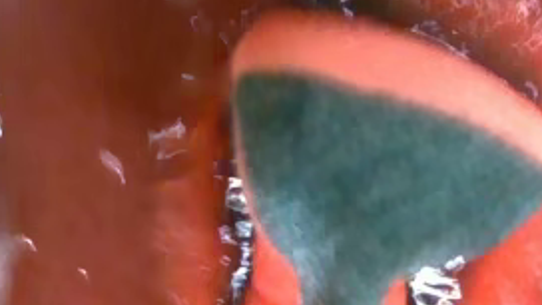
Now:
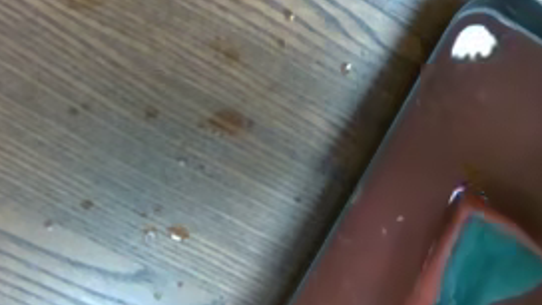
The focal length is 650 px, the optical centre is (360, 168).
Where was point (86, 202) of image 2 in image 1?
out of view
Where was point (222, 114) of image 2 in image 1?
out of view
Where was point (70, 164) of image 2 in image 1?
out of view
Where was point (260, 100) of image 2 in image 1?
out of view
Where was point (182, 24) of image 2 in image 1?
out of view
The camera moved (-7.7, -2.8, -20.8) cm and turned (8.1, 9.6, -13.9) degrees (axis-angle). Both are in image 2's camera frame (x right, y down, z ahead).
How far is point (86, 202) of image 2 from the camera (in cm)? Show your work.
Match in image 1: out of view, so can't triangulate
Estimated depth ≈ 30.3 cm
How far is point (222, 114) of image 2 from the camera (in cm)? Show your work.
Match in image 1: out of view, so can't triangulate
Estimated depth ≈ 29.9 cm
